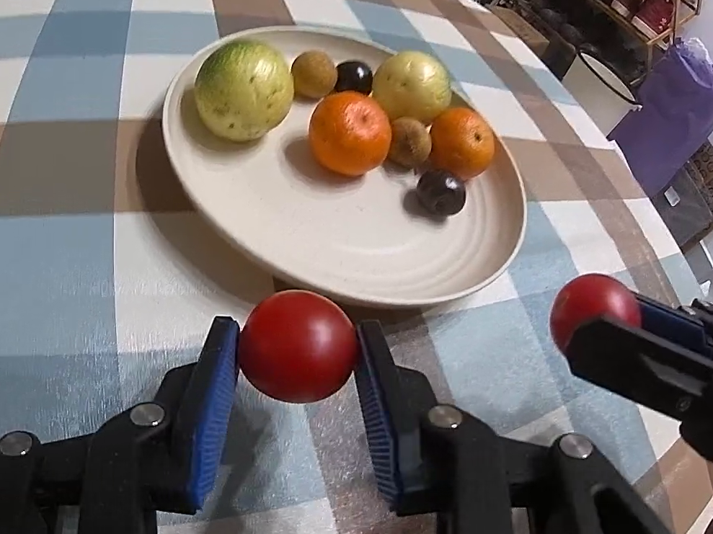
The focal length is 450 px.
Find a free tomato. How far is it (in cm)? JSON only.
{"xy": [298, 342], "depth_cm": 11.0}
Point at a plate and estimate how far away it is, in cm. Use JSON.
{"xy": [362, 241], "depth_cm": 20.8}
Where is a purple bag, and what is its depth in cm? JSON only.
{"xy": [654, 137], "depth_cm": 102.1}
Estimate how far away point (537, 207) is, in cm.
26.9
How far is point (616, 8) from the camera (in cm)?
108.5
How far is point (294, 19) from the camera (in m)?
0.34
